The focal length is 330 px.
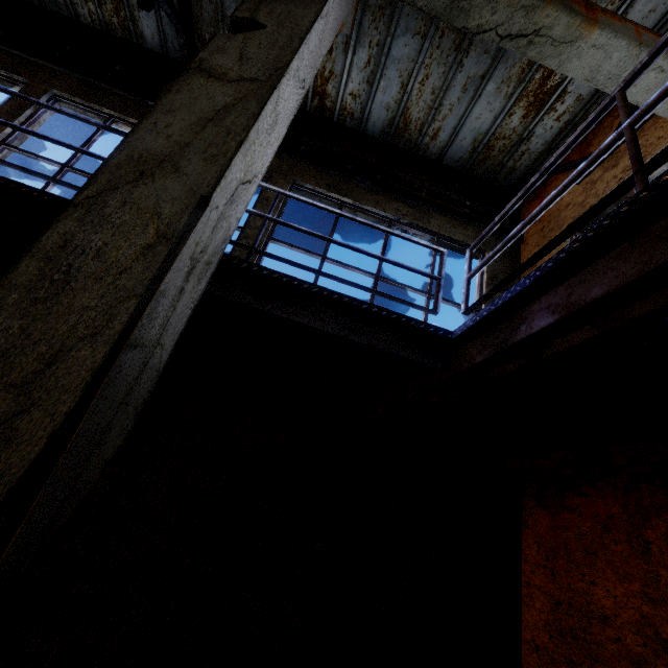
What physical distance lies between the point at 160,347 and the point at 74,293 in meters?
0.38

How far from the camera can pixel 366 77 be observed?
5883 millimetres

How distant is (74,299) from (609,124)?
7.15 meters

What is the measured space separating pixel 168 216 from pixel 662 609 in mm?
4481

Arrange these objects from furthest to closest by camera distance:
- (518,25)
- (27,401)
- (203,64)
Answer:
(518,25)
(203,64)
(27,401)

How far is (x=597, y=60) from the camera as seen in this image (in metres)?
3.66

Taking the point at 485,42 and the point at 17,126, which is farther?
the point at 485,42

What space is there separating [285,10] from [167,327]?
2.28 meters

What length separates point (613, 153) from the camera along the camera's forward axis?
4.83 m

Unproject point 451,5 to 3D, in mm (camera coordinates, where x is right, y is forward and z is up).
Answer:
(1255, 3570, 3509)

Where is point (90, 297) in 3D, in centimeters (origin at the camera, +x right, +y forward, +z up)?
(-87, 120, 13)

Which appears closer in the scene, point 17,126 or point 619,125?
point 17,126

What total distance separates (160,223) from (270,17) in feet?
5.90

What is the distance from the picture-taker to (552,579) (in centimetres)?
365

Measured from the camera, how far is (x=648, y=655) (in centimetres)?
267

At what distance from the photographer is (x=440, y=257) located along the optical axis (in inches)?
97.3

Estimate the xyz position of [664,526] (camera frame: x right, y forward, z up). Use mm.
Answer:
(2813, 2844, -1640)

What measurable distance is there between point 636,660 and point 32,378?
15.1 ft

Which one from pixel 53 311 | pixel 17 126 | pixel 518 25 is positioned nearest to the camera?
pixel 53 311

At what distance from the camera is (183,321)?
1654mm

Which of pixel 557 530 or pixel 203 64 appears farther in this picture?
pixel 557 530

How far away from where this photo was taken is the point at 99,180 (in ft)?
4.59

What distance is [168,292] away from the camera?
138cm
